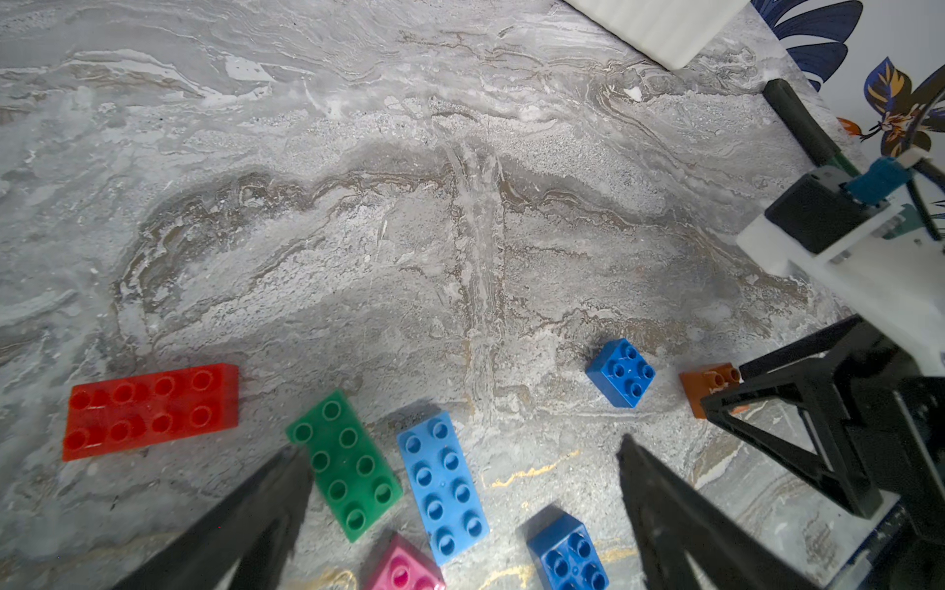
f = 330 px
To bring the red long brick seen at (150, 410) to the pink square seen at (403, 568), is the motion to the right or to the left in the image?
right
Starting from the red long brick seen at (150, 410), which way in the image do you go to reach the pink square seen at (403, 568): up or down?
down
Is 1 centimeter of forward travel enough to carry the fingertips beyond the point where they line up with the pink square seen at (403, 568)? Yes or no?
no
